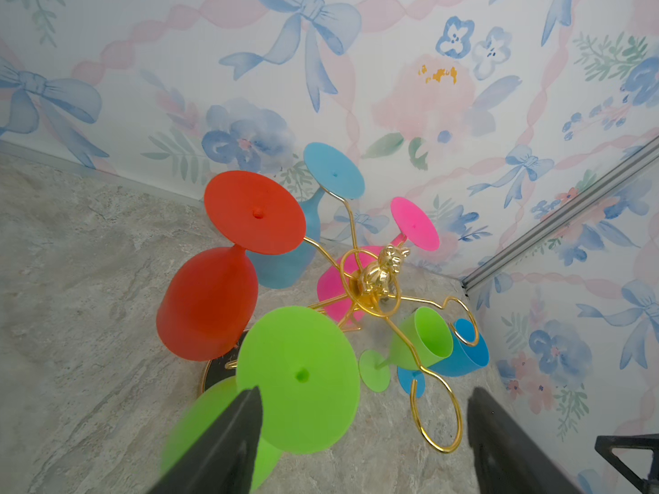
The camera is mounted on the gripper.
Measure how far the small figurine at pixel (380, 271) is from the gripper's fingertips. roughly 17.1 cm
